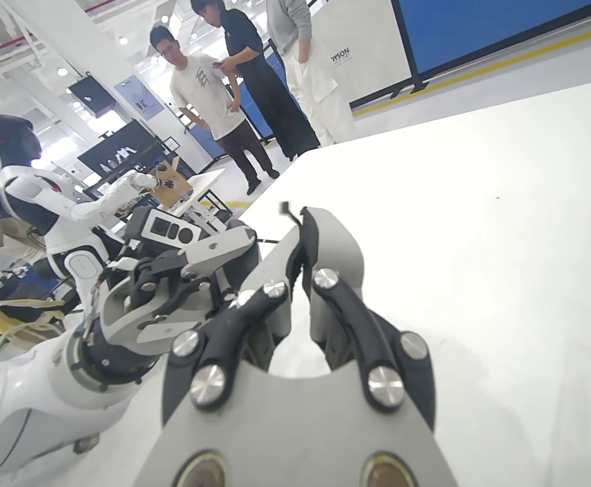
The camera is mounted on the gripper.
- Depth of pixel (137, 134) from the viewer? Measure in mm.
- Approximately 3446 millimetres.
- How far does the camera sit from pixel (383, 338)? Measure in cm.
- Approximately 7.0 centimetres.
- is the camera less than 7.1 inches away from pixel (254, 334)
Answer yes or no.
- Yes.
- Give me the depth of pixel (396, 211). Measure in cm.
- Approximately 32.4 centimetres.
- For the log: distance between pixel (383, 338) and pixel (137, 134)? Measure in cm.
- Approximately 445.6 centimetres.
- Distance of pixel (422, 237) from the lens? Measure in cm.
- Approximately 27.2 centimetres.
